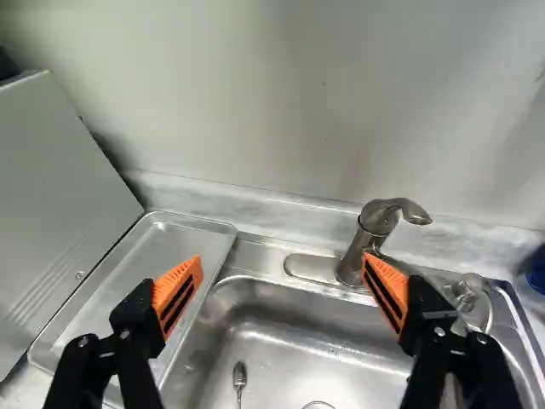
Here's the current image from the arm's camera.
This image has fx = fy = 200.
Q1. Who's farther from the camera here, the spoon at 241,377 or the spot at 433,59?
A. the spot at 433,59
B. the spoon at 241,377
A1. B

Q2. What's the depth to the spot at 149,153?
A. 61.8 centimeters
B. 43.7 centimeters
A2. B

Q3. What's the z-distance of the spot at 490,255 from the camera?
A. 17.7 centimeters
B. 38.3 centimeters
C. 82.8 centimeters
D. 8.2 centimeters
A3. B

Q4. I need to know: is the spot at 347,59 over 20 centimeters from the camera?
A. Yes
B. No
A4. A

Q5. How far from the spoon at 241,377 is the spot at 149,153?
A. 53.6 centimeters
B. 111.0 centimeters
A5. A

Q6. Checking: how far is the spot at 347,59 from the spot at 490,255?
A. 44.0 centimeters
B. 17.9 centimeters
C. 28.1 centimeters
A6. A

Q7. Which is nearer in depth, the spot at 419,394 or the spot at 104,210?
A. the spot at 104,210
B. the spot at 419,394
A7. B

